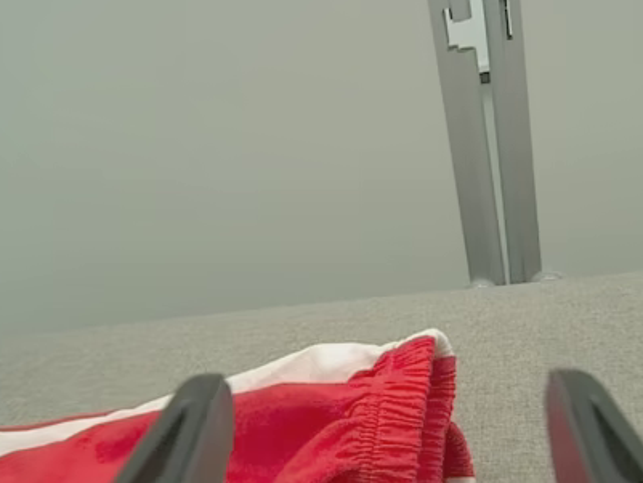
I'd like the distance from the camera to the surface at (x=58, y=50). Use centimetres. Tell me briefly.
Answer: 81.7 centimetres, roughly.
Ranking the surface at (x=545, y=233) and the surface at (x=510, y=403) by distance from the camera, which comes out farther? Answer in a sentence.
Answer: The surface at (x=545, y=233) is more distant.
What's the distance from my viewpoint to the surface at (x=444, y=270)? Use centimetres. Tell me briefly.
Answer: Estimated at 81.7 centimetres.
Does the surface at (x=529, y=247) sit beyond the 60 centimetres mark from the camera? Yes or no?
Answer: Yes.
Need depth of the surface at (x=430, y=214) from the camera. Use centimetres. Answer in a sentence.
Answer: It's 79.9 centimetres away.
